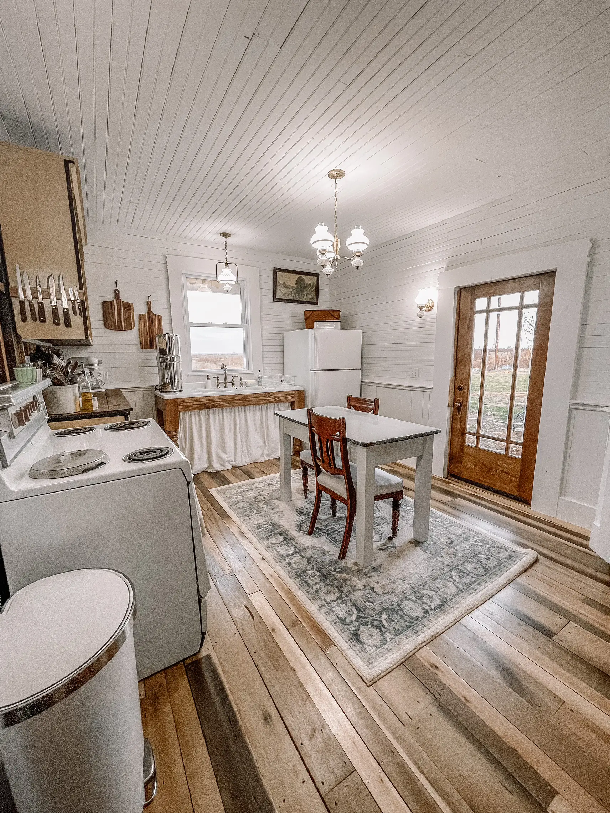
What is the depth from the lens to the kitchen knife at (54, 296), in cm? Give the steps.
Edge pixels: (50, 274), (56, 325)
Physical span parallel to the image plane ≈ 30.1 cm
Span in the image = √((56 - 50)² + (325 - 274)²) = 51 px
Focal length ≈ 330 px
Distance = focal length · physical span / span in the image = 330 · 30.1 / 51 = 194.8 cm
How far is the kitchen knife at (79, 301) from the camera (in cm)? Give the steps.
Edge pixels: (74, 286), (82, 316)
Physical span parallel to the image plane ≈ 20.5 cm
Span in the image = √((82 - 74)² + (316 - 286)²) = 31 px
Distance = focal length · physical span / span in the image = 330 · 20.5 / 31 = 218.2 cm
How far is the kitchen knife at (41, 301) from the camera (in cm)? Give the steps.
Edge pixels: (36, 275), (43, 323)
Physical span parallel to the image plane ≈ 28.0 cm
Span in the image = √((43 - 36)² + (323 - 275)²) = 49 px
Distance = focal length · physical span / span in the image = 330 · 28.0 / 49 = 188.6 cm
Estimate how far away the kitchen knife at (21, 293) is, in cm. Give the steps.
Edge pixels: (19, 265), (24, 322)
Physical span parallel to the image plane ≈ 31.2 cm
Span in the image = √((24 - 19)² + (322 - 265)²) = 57 px
Distance = focal length · physical span / span in the image = 330 · 31.2 / 57 = 180.6 cm
